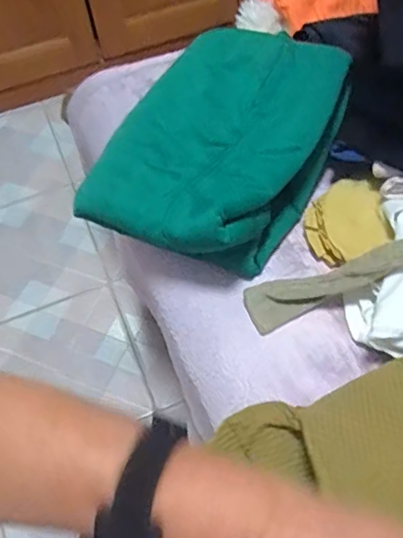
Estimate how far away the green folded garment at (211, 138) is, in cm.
63.7
